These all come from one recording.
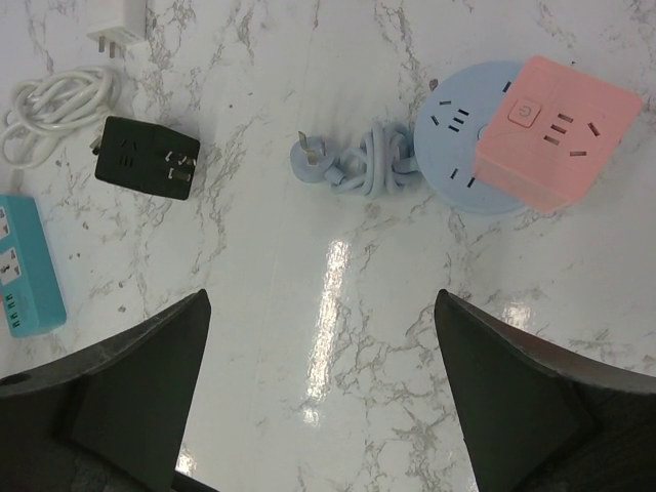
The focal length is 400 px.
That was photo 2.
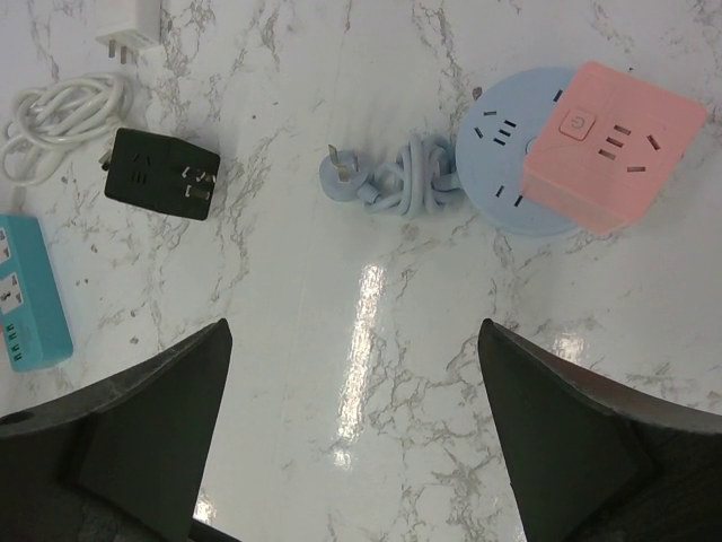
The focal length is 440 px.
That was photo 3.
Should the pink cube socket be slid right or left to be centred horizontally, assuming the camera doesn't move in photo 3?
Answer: left
